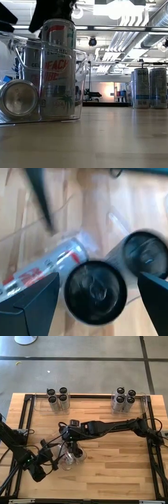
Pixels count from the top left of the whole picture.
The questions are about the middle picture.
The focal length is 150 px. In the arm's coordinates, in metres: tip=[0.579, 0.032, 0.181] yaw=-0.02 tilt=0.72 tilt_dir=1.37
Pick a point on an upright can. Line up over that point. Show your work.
Upright can: pixel (95, 290)
Spot straight below the gripper: (94, 282)
Gap right in the image: about 0.000 m
Gap up in the image: about -0.007 m
Image right, in the arm's axes = (cos(yaw), sin(yaw)) = (cos(-0.02), sin(-0.02)) = (1.000, -0.020)
Image up, in the arm's axes = (-sin(yaw), cos(yaw)) = (0.020, 1.000)
Move = gap right * image right + gap up * image up = 0.000 * (1.000, -0.020) + (-0.007) * (0.020, 1.000) = (0.000, -0.007) m
Goal = tip + move = (0.579, 0.032) + (0.000, -0.007) = (0.579, 0.025) m
Distance to move = sqrt(0.000^2 + (-0.007)^2) = 0.007 m
Lined up to begin with (within 0.02 m)? 0.007 < 0.02, so yes
